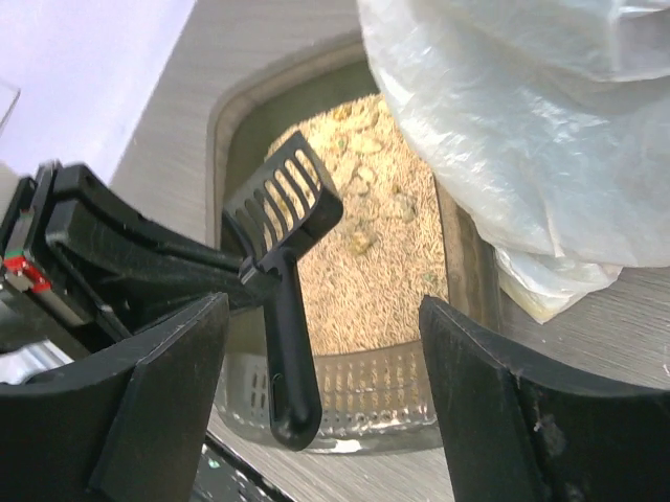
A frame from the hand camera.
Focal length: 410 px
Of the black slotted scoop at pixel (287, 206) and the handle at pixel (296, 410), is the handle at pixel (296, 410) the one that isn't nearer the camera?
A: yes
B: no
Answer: B
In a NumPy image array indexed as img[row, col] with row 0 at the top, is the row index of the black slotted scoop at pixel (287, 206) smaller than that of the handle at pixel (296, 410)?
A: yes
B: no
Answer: A
